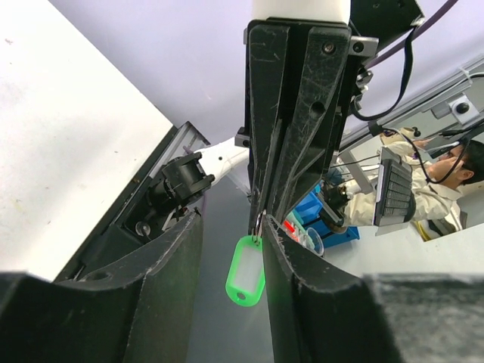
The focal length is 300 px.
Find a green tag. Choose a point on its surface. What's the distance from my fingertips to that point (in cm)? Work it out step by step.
Where the fingertips would meet: pixel (230, 219), depth ≈ 14.9 cm
Green tag: pixel (246, 280), depth ≈ 16.2 cm
Ahead = object depth − fingertip depth = 16.2 − 14.9 = 1.3 cm
Right of the fingertips ≈ 0.8 cm
Down from the fingertips ≈ 3.5 cm
Distance = √(ahead² + right² + down²) = √(1.3² + 0.8² + 3.5²) = 3.8 cm
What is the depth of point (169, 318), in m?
0.089
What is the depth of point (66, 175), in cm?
49.2
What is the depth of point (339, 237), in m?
2.600
